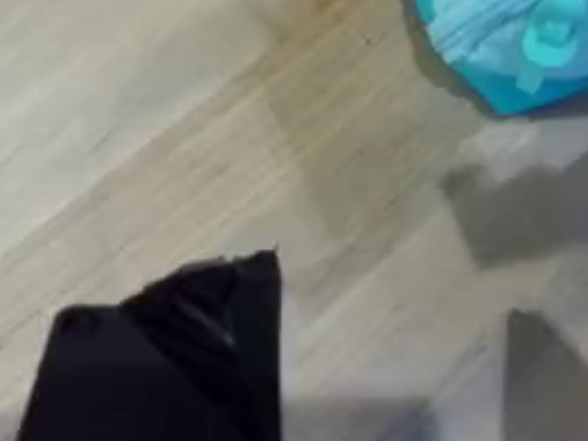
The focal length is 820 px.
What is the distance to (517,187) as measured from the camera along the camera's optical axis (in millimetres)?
323

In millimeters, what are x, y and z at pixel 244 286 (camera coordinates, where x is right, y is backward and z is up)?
(-11, -175, -14)

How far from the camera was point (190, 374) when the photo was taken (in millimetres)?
152

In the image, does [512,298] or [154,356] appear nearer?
[154,356]

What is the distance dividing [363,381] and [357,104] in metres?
0.108

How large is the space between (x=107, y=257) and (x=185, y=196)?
0.120ft

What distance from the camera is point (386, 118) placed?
32.4 centimetres

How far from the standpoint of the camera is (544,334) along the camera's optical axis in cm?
30.9

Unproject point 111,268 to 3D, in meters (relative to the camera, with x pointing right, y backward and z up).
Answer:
(-0.067, -0.298, -0.018)

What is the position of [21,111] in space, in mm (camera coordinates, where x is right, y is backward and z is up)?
(-103, -309, 41)

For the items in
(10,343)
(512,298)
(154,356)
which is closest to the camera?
(154,356)

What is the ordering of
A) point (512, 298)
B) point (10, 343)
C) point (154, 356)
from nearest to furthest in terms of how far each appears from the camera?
point (154, 356) < point (10, 343) < point (512, 298)

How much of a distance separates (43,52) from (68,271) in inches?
3.43

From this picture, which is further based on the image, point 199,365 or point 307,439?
point 307,439

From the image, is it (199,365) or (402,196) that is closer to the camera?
(199,365)

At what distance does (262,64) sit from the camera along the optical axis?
32.5 centimetres

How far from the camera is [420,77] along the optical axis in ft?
1.084

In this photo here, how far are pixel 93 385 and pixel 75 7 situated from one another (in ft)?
0.708

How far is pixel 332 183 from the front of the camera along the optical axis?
315mm

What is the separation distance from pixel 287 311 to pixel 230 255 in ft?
0.097

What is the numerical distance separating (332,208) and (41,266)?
0.109m

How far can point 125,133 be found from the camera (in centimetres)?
31.1

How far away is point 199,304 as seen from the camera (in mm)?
169
